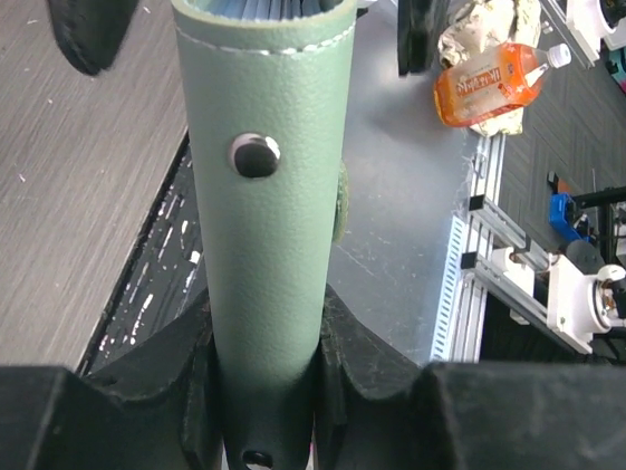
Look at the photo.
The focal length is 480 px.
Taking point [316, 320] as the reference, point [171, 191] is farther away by 16 inches.
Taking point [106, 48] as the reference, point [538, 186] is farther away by 129 inches.
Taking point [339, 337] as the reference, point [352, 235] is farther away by 22 inches.
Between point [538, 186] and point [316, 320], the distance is 143 inches.
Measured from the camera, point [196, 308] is 4 inches away.
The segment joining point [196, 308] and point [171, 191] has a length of 16 inches.
